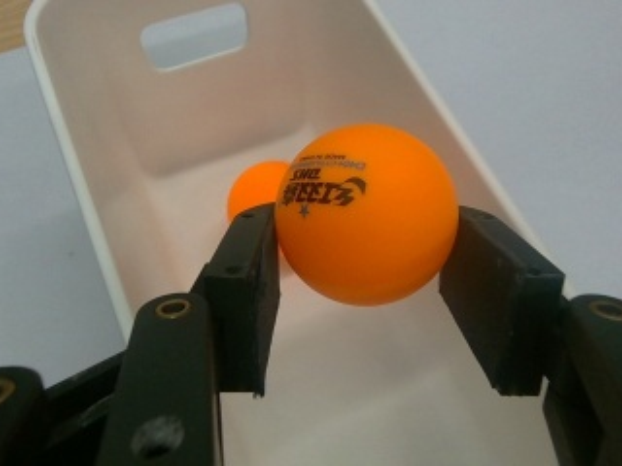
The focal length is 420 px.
What's the distance from my viewpoint to the spot at pixel <514, 107>?
approximately 23.9 cm
between the spot at pixel <313, 375> and the spot at pixel <300, 235> which is further from camera
the spot at pixel <313, 375>
What depth would a depth sensor at the camera report for the orange ball located at <364, 212>?
approximately 6.9 cm
camera to the spot at pixel <115, 294> distance pls
approximately 9.3 cm
